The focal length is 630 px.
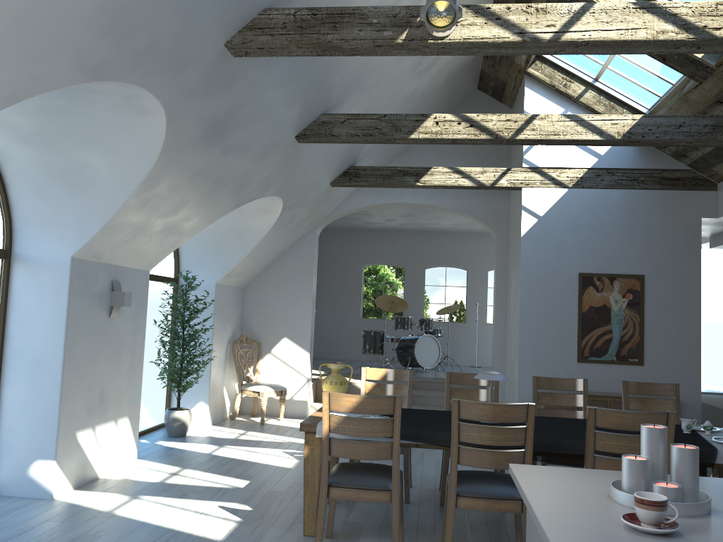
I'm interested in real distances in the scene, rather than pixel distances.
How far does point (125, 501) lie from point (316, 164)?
3865mm

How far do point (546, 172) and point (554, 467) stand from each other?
5.59m

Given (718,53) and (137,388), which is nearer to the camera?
(718,53)

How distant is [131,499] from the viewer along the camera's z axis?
4.74 meters

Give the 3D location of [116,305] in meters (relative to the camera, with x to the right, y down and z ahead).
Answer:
(-2.10, 0.30, 5.36)

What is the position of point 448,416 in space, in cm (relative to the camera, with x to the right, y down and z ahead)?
(65, 108, 465)

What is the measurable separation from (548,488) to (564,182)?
5884 millimetres

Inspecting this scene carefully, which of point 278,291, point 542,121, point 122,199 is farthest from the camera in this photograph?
point 278,291

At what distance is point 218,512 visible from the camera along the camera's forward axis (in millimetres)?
4524

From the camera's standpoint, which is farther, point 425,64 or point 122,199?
point 425,64

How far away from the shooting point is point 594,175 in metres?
7.44

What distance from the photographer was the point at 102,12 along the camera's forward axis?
3004 millimetres

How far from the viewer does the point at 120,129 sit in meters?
4.27

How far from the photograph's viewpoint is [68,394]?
4808 mm

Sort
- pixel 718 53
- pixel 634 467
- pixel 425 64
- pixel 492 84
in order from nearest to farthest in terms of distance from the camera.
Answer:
pixel 634 467, pixel 718 53, pixel 425 64, pixel 492 84

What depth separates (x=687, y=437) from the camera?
414 centimetres

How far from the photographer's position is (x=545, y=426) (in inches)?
171

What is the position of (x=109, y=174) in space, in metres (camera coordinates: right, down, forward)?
(-1.85, -0.71, 4.59)

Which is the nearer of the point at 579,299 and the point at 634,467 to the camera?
the point at 634,467

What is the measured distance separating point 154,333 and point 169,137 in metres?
3.68

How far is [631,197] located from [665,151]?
66 centimetres

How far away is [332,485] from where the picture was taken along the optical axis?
146 inches

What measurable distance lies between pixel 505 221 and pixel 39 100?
247 inches
